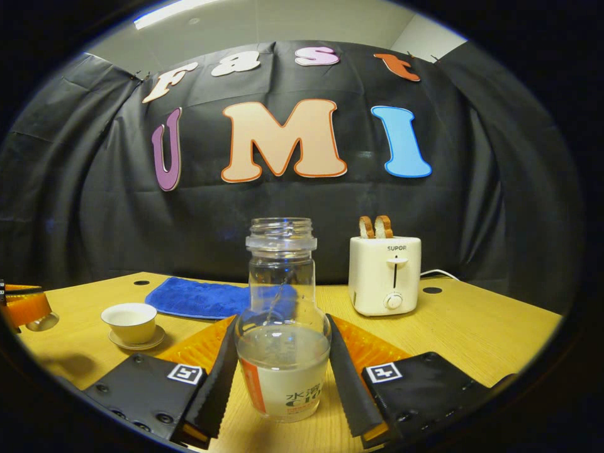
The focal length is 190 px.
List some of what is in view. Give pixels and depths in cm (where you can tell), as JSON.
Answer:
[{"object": "wooden table", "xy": [486, 333]}, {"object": "white toaster", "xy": [385, 277], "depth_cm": 29.5}, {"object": "teacup", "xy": [132, 321]}, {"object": "lid", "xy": [43, 323]}, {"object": "clear water bottle", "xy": [282, 352]}]

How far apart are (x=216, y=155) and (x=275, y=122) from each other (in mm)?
209

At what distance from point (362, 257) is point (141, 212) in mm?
746

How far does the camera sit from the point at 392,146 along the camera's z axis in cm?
47.0

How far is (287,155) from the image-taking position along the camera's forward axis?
490 millimetres

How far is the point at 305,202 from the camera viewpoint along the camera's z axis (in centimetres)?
50.8

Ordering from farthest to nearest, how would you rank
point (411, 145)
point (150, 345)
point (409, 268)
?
point (411, 145)
point (409, 268)
point (150, 345)

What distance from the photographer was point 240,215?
514 millimetres

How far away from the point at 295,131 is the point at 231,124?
203 millimetres

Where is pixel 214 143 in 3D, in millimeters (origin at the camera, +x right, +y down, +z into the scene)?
(-258, -296, 481)

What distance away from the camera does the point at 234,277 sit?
1.764 ft

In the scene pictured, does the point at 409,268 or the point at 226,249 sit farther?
the point at 226,249

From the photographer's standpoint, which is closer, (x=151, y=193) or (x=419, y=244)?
(x=419, y=244)

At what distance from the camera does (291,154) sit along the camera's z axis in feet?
1.607

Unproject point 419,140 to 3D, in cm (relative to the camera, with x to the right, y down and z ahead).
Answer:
(40.1, -33.5, 45.9)

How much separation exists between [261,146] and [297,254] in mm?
484

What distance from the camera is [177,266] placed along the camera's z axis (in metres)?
0.535

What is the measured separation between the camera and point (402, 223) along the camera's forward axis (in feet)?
1.620
